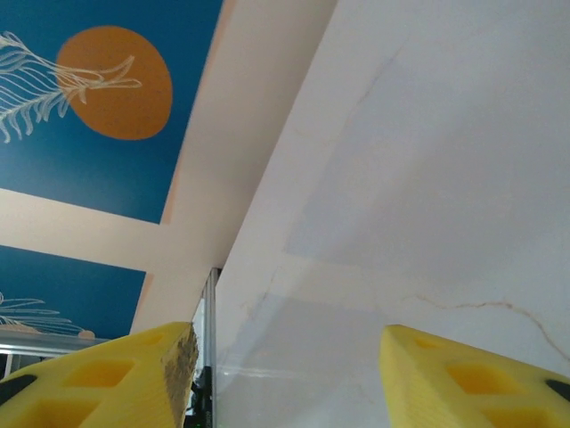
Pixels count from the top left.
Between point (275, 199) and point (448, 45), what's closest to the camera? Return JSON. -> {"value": "point (448, 45)"}
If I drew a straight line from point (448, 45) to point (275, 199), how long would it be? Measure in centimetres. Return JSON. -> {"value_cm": 28.7}
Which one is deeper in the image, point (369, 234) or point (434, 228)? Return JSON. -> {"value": "point (369, 234)"}
